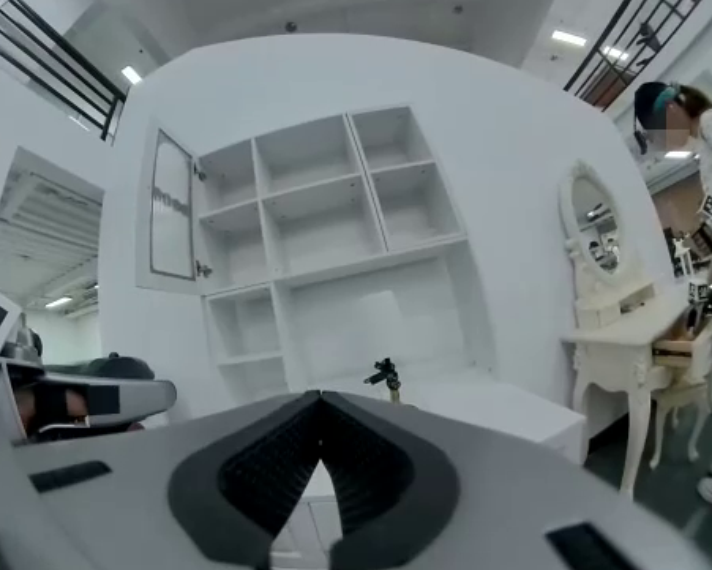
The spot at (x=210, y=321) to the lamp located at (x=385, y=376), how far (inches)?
Approx. 24.9 inches

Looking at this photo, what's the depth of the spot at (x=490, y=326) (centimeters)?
Approx. 77.6 centimeters

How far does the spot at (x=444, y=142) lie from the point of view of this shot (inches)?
Approx. 43.7 inches

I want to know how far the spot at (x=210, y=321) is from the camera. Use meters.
Approx. 0.761 meters

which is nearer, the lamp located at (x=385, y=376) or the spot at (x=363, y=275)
The lamp located at (x=385, y=376)

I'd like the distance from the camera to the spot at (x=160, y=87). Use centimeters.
Approx. 127.2 centimeters

